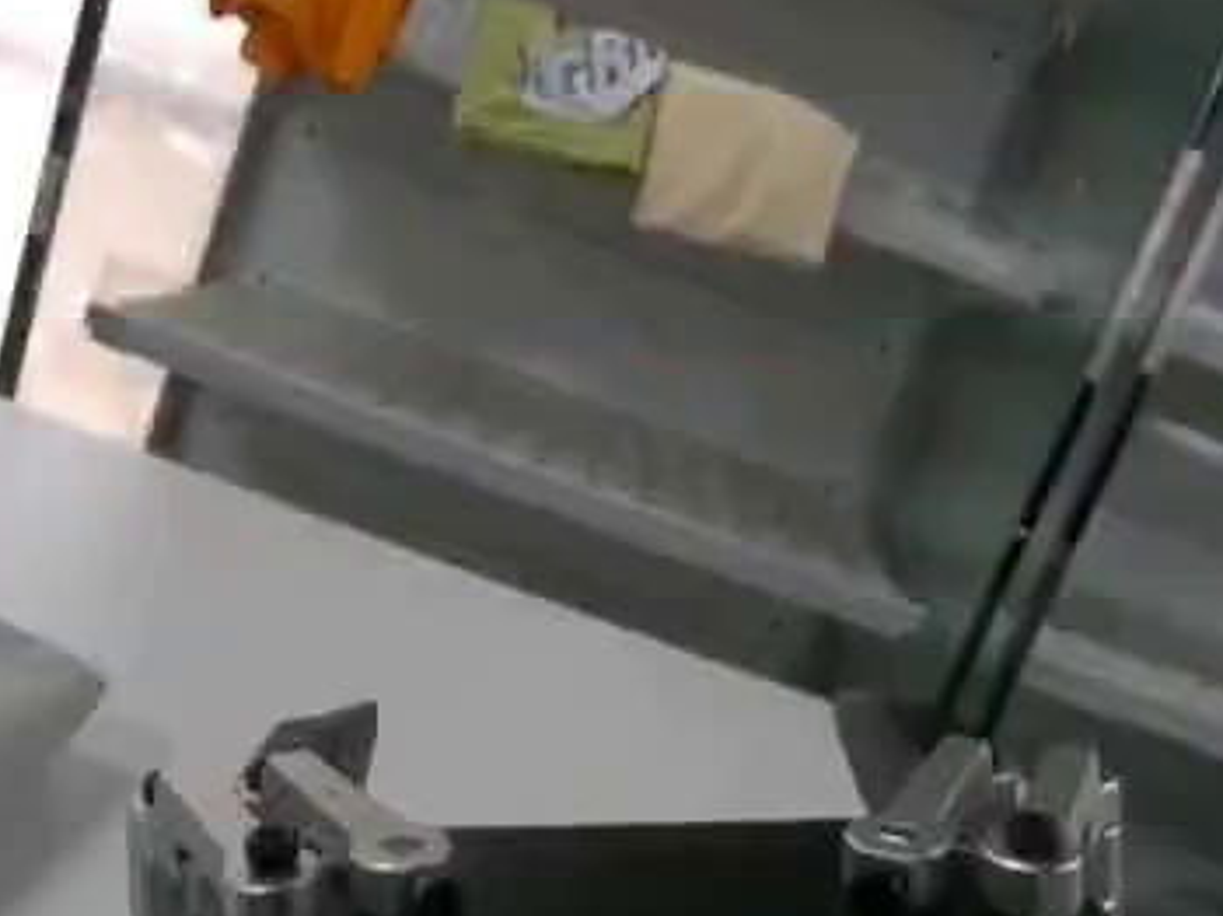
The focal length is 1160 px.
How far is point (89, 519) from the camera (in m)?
0.54
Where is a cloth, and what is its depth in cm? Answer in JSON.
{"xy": [749, 169], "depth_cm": 110.6}
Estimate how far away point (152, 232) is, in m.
1.74
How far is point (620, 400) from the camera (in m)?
1.54
